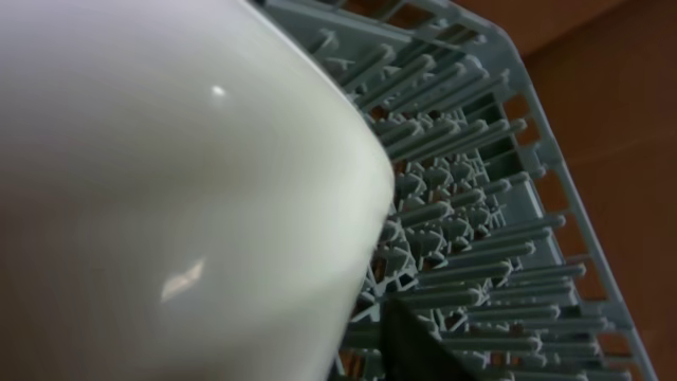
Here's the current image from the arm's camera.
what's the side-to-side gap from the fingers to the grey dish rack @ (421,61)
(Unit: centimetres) Relative to the jaws, the side-to-side position of the grey dish rack @ (421,61) is 8 centimetres right.
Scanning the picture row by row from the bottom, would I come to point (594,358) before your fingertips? Yes.
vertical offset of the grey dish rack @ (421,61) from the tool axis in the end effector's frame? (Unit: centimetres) For the arm to point straight at the grey dish rack @ (421,61), its up/down shift in the gripper's frame is 5 centimetres up.
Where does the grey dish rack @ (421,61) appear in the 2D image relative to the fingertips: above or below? The grey dish rack @ (421,61) appears above the fingertips in the 2D image.
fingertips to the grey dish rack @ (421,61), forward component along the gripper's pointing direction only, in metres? The forward distance from the fingertips along the approach axis to the grey dish rack @ (421,61) is 0.28 metres.
